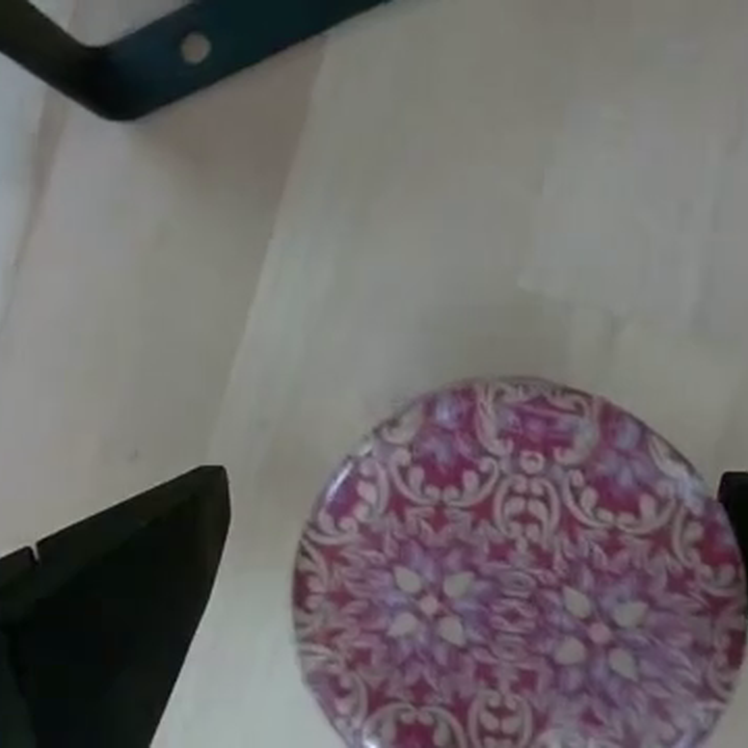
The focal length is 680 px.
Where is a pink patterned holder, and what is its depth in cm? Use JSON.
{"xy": [522, 593], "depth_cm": 8.9}
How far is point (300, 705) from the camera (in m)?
0.133
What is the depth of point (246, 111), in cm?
13.0
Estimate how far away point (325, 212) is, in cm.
12.9
